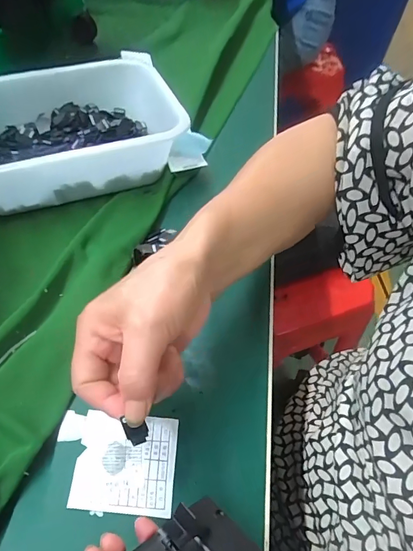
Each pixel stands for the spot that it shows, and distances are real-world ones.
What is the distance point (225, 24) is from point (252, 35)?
4.9 cm

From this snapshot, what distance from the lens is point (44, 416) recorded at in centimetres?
24.9

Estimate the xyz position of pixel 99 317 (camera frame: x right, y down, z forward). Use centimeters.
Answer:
(-6.4, 2.7, 22.1)

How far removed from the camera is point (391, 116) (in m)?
0.318

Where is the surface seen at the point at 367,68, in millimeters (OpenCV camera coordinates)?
(575, -727, 1826)

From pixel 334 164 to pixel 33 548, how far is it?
346 mm

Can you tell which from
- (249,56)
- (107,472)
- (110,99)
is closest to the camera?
(107,472)

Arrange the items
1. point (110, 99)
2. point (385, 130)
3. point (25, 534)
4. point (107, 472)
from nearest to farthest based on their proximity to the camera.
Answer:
point (25, 534) < point (107, 472) < point (385, 130) < point (110, 99)

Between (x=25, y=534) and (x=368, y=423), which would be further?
(x=368, y=423)

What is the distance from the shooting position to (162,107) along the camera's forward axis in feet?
1.771

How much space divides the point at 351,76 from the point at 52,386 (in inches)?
70.62

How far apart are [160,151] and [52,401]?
10.67 inches

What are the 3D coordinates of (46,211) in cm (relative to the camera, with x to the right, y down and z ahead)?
(-17.6, -6.2, 42.4)

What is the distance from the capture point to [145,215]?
1.358 feet

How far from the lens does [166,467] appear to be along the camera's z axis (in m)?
0.242

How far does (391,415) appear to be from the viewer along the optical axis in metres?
0.244

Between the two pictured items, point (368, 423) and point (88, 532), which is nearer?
point (88, 532)

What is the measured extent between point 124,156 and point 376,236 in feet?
0.774

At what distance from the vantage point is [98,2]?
0.876 metres

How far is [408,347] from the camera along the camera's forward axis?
0.818 ft

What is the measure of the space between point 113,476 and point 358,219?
268mm

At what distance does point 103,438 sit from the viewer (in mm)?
251

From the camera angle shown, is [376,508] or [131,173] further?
[131,173]
